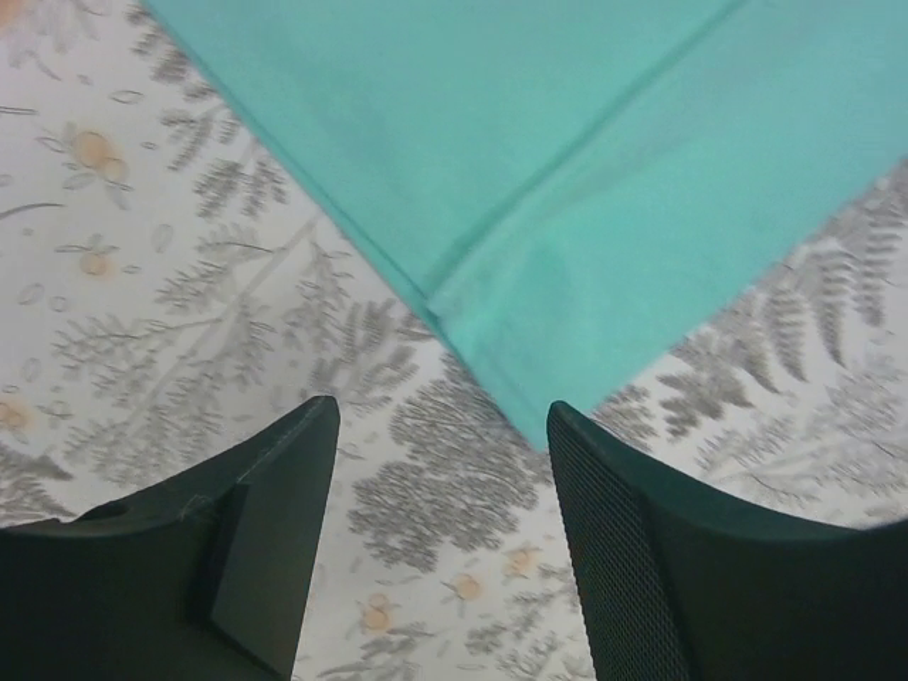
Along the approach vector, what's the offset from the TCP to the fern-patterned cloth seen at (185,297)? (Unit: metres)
Approximately 0.074 m
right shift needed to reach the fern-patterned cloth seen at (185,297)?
No
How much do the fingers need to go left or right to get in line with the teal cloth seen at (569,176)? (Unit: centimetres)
Right by 5.0 cm
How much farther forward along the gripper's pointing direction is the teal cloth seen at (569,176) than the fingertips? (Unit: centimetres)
Approximately 10.7 cm
